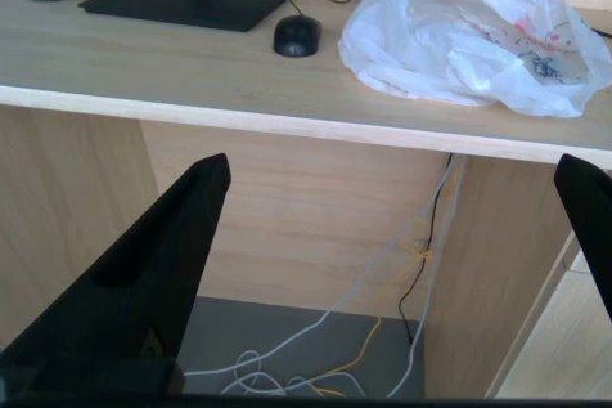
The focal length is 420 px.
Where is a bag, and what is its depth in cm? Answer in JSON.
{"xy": [460, 36], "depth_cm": 34.7}
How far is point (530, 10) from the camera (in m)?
0.524
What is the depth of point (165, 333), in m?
0.088
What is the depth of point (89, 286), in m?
0.077
